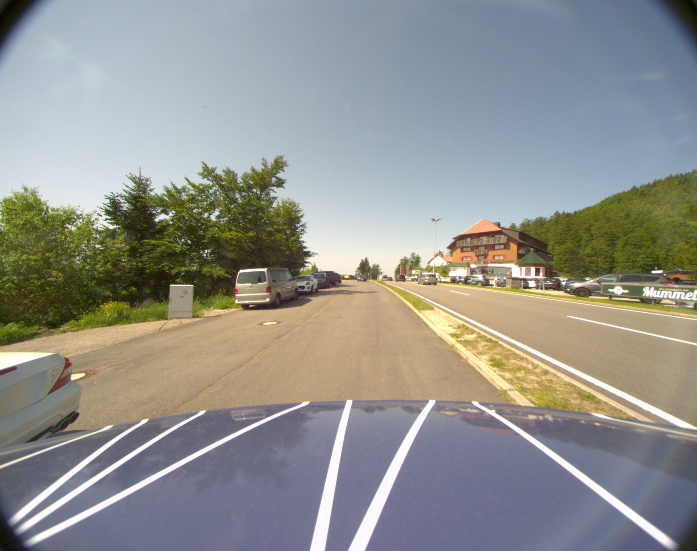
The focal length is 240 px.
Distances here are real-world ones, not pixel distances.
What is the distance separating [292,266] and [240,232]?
10.1 m

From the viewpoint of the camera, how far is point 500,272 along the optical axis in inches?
2738

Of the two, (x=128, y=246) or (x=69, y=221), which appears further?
(x=128, y=246)

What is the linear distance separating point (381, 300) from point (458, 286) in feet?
56.7

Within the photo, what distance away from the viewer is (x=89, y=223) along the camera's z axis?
11.1 m

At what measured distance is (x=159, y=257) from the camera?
1370cm

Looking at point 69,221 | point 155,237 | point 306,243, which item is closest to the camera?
point 69,221

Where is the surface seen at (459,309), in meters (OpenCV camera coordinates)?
(4.70, 1.35, 10.50)

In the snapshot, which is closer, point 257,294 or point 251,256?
point 257,294

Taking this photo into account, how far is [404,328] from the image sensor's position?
24.8ft

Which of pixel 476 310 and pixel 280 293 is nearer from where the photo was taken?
pixel 476 310

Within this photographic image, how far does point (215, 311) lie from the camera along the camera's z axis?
40.6ft

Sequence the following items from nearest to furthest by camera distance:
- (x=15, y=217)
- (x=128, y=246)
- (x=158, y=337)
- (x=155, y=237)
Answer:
(x=158, y=337) < (x=15, y=217) < (x=128, y=246) < (x=155, y=237)

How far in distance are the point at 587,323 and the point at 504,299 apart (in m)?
6.61

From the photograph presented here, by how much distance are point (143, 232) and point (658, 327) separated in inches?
903

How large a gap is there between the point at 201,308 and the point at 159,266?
3.72m

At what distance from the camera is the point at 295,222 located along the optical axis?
2552 cm

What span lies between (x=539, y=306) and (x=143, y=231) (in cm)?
2185

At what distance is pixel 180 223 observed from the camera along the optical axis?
14316 mm

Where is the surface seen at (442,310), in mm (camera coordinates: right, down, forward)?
(3868, 1362, 10223)

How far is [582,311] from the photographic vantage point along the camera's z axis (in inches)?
395

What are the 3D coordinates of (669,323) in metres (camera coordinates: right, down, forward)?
(9.96, 1.40, 7.62)

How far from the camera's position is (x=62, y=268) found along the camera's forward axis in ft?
37.1
